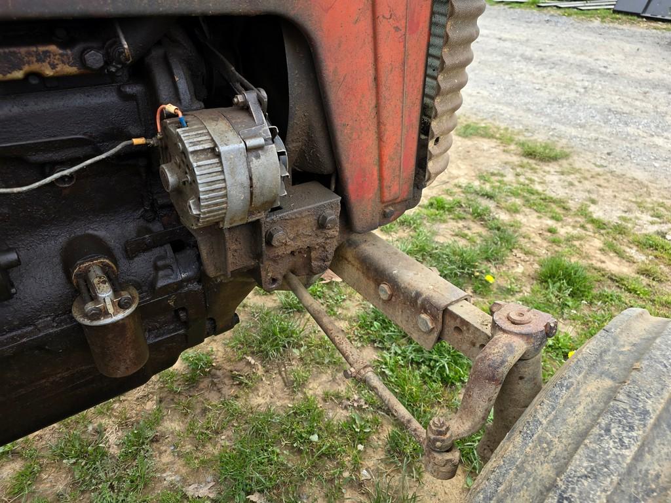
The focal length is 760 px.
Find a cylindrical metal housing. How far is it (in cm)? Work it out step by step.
Position in the image: (115, 337)
Edge pixels: (81, 296), (132, 372)
Apparent size = sqrt((132 - 81)^2 + (372 - 296)^2) = 92 px
True size ≈ 11.5 cm
Distance from the camera = focal length * true size / apparent size = 760 * 11.5 / 92 = 95.0 cm
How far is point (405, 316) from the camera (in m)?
1.059
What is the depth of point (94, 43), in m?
0.848
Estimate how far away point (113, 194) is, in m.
0.978
